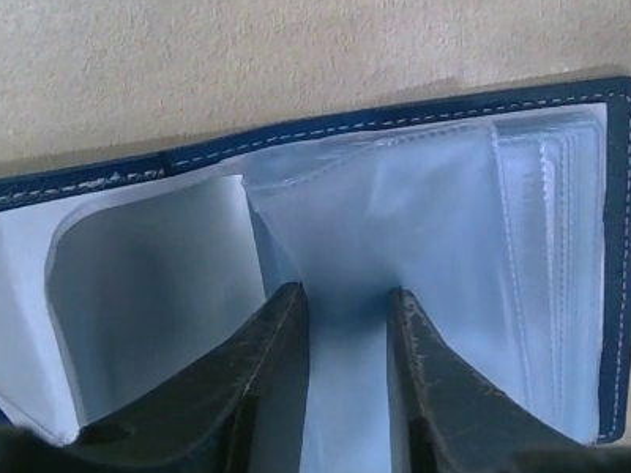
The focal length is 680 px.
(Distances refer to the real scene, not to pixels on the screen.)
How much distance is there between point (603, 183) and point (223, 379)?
0.098 meters

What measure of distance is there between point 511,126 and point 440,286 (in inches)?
1.50

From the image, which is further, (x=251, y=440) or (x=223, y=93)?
(x=223, y=93)

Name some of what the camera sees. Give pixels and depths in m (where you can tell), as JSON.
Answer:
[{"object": "card holder", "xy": [163, 264], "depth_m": 0.142}, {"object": "clear sleeves", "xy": [447, 234]}]

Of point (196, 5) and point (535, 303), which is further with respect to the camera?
point (535, 303)

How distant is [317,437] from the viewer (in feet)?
0.551

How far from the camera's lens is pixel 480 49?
5.33 inches

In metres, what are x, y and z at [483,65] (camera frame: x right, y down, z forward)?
(0.035, -0.036, 0.137)

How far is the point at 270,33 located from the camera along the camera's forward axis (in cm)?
13.3

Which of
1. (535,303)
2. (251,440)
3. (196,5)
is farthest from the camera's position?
(535,303)

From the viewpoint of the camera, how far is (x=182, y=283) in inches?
5.68

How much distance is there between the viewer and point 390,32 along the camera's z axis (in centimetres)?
13.3

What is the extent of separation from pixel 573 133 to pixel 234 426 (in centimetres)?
9.8

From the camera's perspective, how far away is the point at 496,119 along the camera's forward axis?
5.47 inches

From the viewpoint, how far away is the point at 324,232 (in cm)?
14.2

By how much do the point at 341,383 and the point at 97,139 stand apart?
0.076m

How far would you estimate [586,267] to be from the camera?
0.509 ft

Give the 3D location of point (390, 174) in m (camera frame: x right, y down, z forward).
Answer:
(0.016, -0.013, 0.139)
